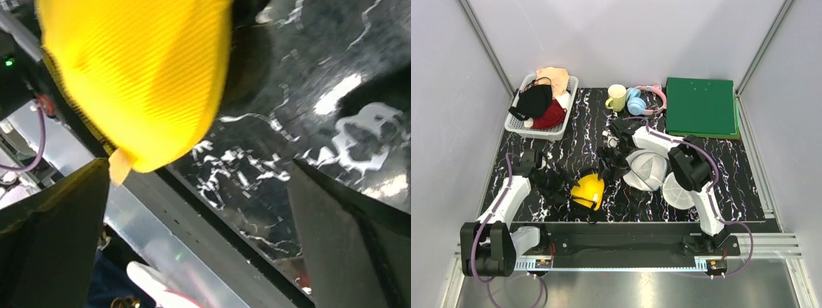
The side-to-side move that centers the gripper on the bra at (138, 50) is 24 mm left.
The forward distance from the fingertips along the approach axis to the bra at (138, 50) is 34 mm.
